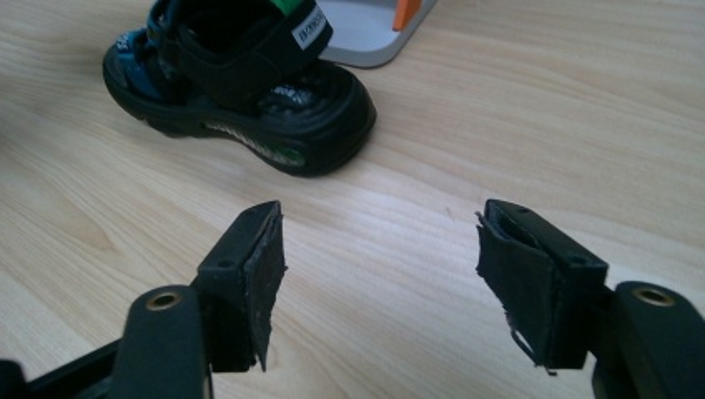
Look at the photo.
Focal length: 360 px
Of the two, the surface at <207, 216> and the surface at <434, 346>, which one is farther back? the surface at <207, 216>
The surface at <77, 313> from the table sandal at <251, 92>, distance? 5.6 inches
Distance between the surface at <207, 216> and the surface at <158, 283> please 1.7 inches
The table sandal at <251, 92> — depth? 7.2 inches
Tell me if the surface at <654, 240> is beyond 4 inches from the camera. yes
